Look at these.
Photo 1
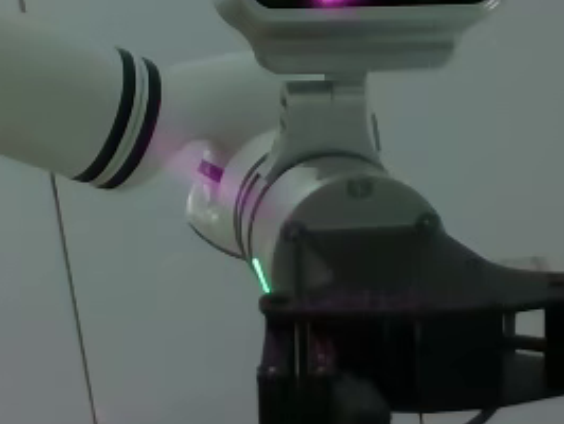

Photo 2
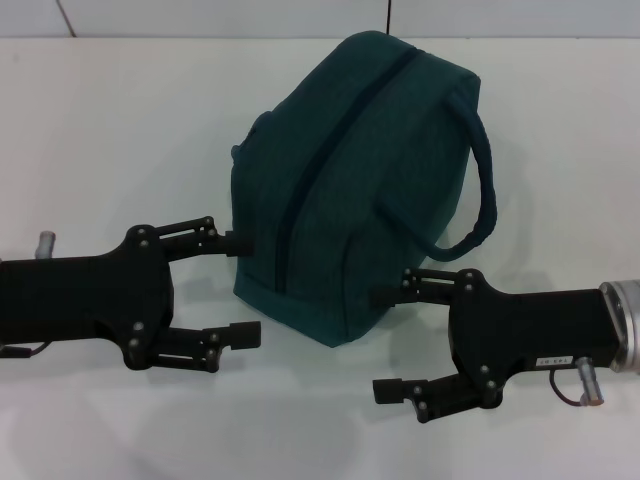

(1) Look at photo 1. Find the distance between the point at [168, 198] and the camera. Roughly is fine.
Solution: About 1.5 metres.
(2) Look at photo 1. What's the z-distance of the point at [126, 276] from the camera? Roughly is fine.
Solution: About 1.5 metres.
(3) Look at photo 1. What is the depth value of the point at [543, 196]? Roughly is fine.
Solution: About 1.4 metres.
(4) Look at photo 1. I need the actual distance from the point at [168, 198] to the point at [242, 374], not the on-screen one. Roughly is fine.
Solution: About 0.2 metres.
